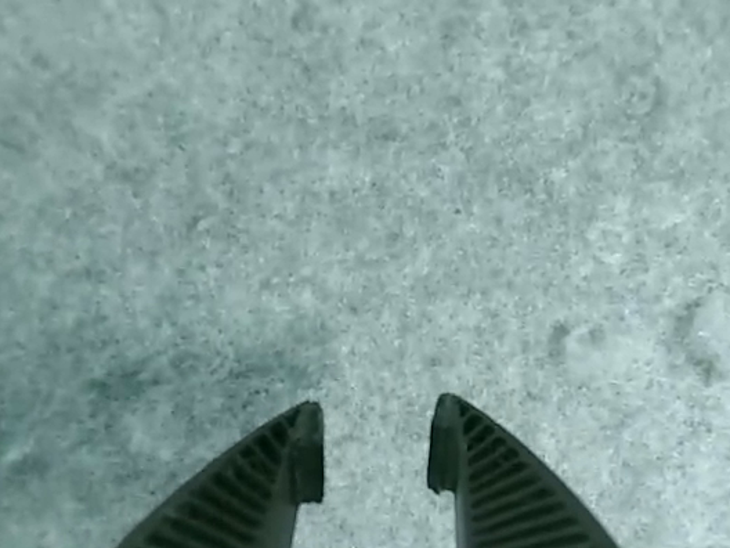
Taking 30 centimeters as the threshold, is the spot at pixel <521, 125> beyond it from the camera? Write 1 for yes and 0 for no. 0
What's the depth to the spot at pixel <445, 166>, in centimetres? Approx. 16.1 centimeters.
distance from camera to the spot at pixel <184, 118>, in centimetres? Approx. 15.6 centimeters.
Given 20 centimeters, is the spot at pixel <239, 320> nearer the camera than that? Write 1 for yes and 0 for no. 1
Next, the distance between the spot at pixel <239, 320> and the spot at pixel <293, 240>. Give it in centimetres. Approx. 2.4 centimeters.
